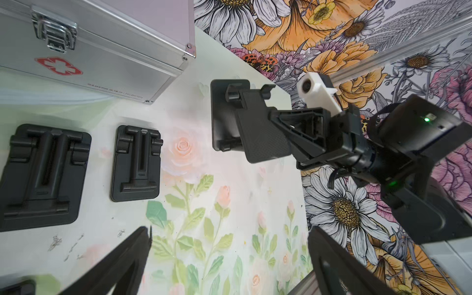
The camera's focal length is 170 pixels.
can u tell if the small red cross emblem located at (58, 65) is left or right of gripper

left

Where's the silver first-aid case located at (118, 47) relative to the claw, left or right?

left

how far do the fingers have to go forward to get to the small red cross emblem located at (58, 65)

approximately 15.8 centimeters

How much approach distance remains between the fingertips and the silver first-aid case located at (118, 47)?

approximately 14.8 centimeters

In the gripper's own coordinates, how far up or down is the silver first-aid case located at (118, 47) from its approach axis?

up by 9.3 centimeters

